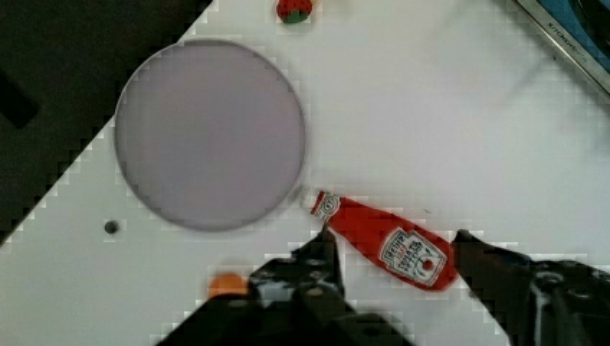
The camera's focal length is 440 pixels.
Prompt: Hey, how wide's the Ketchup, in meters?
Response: 0.062 m.

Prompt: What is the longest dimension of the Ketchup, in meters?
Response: 0.210 m.

